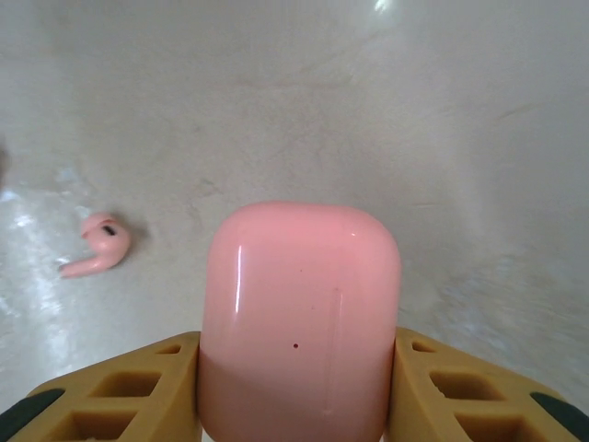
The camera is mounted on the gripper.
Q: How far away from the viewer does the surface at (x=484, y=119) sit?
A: 178 mm.
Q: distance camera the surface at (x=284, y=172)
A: 168 mm.
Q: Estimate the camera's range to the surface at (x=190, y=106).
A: 168 mm.
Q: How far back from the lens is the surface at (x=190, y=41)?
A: 172 mm.
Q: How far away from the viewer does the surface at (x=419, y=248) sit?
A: 168 mm.
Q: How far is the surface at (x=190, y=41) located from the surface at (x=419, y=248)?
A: 146 mm.
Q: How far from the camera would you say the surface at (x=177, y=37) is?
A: 172 mm.
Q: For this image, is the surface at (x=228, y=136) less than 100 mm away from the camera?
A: Nope.
